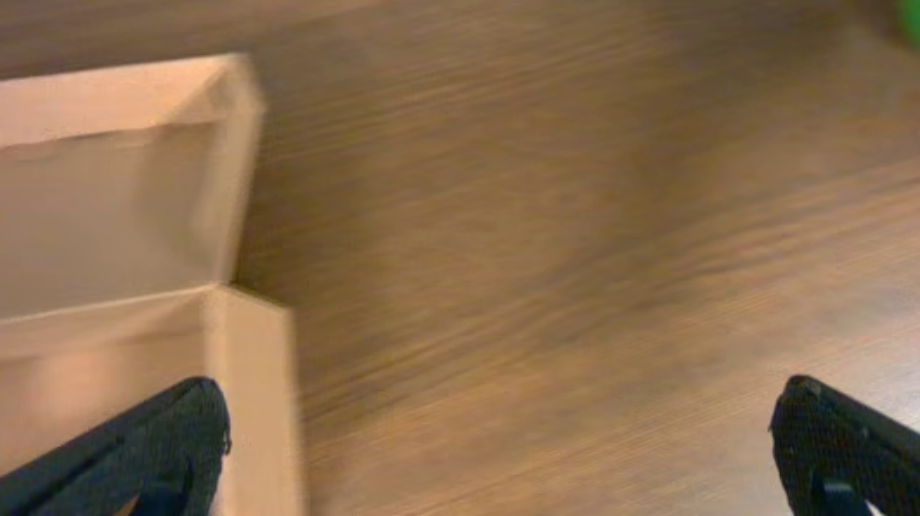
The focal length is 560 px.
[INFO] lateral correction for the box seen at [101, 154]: left
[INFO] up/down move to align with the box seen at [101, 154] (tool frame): 6.1 cm down
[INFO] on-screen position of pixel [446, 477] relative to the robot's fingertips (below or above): below
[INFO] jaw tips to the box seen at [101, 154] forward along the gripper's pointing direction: 27.7 cm
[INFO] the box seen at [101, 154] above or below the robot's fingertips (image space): above
